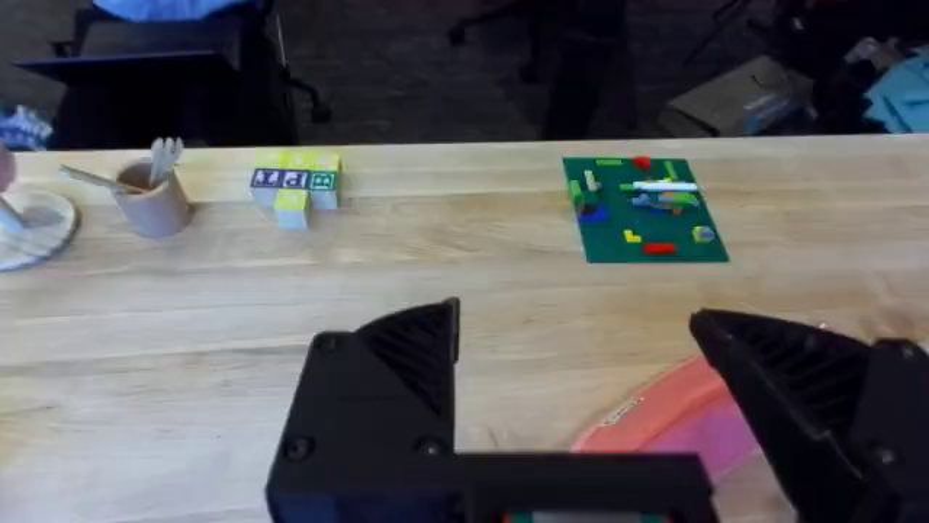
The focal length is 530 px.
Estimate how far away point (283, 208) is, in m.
0.55
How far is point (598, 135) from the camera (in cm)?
204.8
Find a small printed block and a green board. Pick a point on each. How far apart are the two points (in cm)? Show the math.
Small printed block: pixel (292, 202), depth ~ 55.1 cm
Green board: pixel (659, 225), depth ~ 60.0 cm
Difference across the image ~ 40.2 cm
Depth difference = 60.0 - 55.1 = 4.9 cm
Straight-line distance = sqrt(difference across the image**2 + depth difference**2) = sqrt(40.2**2 + 4.9**2) = 40.5 cm
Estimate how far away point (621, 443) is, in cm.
38.1
